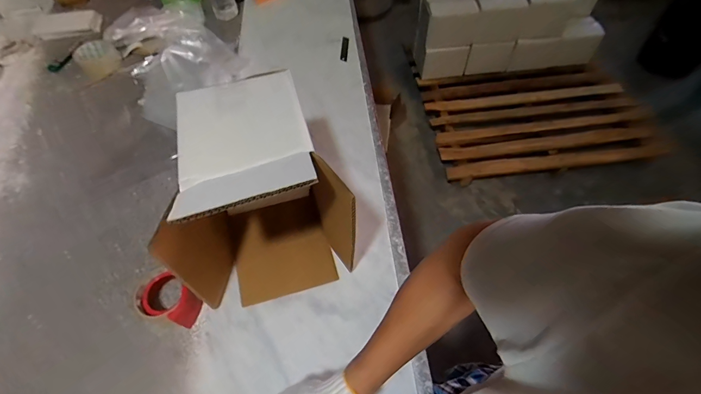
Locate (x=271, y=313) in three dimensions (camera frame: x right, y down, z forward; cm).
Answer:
(-12.5, 18.4, 56.3)

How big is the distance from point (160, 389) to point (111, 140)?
1.847 ft

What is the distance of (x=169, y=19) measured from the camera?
1002 mm

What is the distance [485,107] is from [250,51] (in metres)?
1.46

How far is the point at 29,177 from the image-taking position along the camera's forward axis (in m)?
0.75

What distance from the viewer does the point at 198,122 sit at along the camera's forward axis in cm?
46.8

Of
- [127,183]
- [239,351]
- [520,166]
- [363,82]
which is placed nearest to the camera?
[239,351]

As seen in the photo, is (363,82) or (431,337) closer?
(431,337)

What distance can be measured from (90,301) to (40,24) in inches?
37.87

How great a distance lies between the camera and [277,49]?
3.081 feet

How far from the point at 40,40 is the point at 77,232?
745mm

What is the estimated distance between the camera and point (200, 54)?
949mm

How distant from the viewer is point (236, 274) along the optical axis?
1.928ft

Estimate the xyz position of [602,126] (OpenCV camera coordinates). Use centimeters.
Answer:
(132.3, -37.0, 187.2)

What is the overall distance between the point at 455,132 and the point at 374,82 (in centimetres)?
57.9

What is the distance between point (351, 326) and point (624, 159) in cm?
181.4

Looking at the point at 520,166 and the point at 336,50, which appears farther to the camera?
the point at 520,166

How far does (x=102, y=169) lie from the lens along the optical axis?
763 mm

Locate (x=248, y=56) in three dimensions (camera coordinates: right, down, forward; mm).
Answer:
(-260, -357, 905)

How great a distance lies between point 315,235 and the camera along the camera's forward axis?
594mm

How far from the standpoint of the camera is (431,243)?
65.73 inches

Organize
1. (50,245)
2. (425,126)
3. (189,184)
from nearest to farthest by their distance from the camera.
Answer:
(189,184) < (50,245) < (425,126)

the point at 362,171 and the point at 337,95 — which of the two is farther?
the point at 337,95
